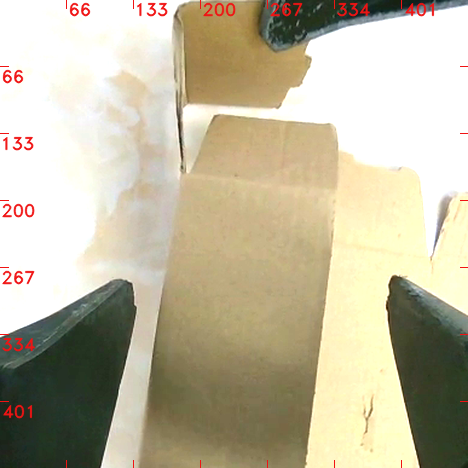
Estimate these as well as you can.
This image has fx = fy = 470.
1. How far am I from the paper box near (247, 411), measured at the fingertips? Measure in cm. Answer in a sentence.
The gap is 4 centimetres.
